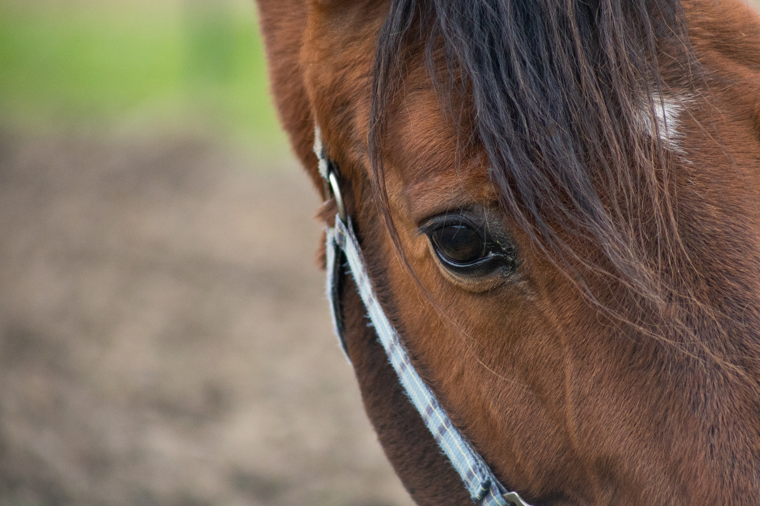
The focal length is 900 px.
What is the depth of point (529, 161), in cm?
49.2
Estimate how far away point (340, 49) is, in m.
0.59
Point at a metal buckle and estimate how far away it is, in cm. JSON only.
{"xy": [337, 193], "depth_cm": 63.0}
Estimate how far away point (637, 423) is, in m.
0.48
